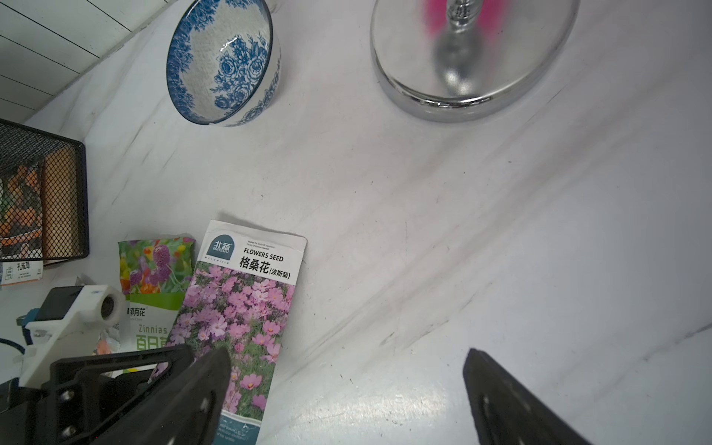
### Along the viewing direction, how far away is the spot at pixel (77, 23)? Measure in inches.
14.0 in

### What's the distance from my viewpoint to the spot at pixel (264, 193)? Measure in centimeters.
26.4 cm

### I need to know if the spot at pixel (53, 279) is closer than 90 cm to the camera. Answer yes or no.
Yes

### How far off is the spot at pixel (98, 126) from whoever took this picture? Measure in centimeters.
36.6 cm

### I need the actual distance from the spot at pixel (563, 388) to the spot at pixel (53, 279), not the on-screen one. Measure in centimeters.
64.2 cm

